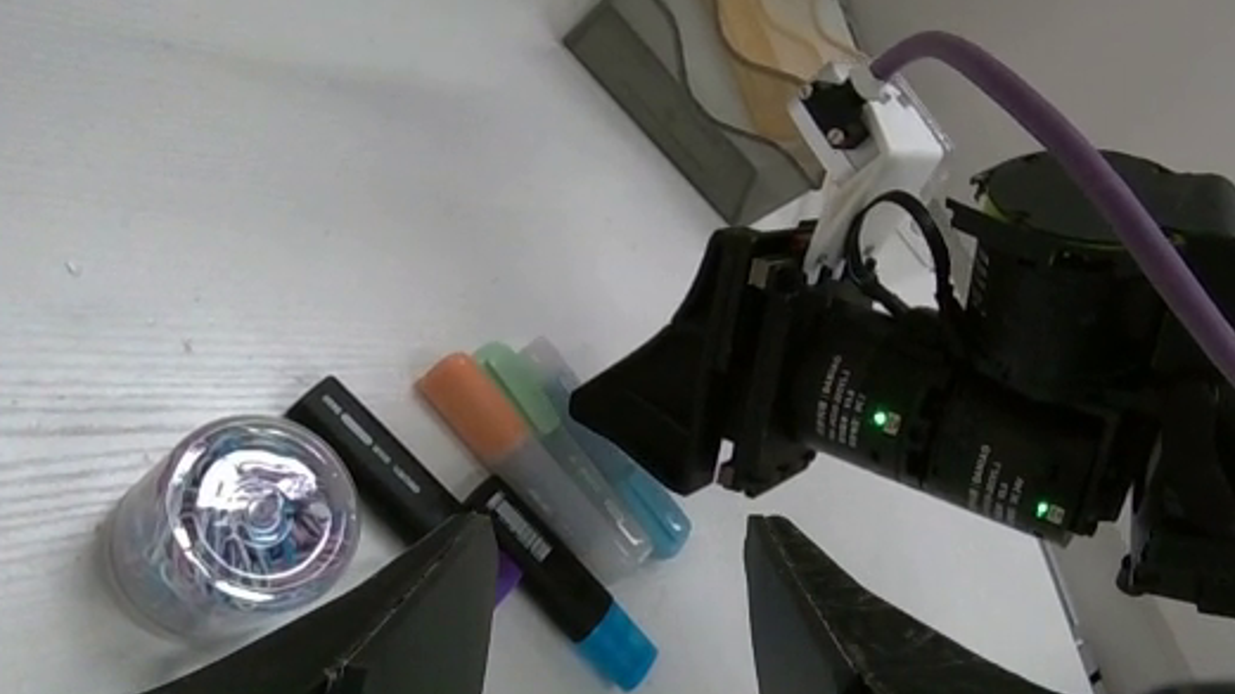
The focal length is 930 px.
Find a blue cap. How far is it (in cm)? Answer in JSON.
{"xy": [617, 647], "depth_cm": 38.0}
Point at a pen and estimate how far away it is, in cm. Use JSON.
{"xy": [461, 392], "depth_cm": 36.9}
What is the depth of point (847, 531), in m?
0.551
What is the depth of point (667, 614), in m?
0.428
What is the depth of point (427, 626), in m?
0.105
